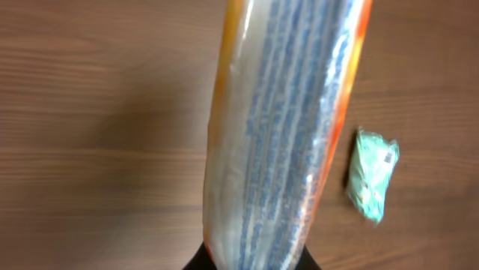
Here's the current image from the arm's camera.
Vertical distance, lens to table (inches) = 12
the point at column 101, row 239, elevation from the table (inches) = 0
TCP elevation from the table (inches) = 9
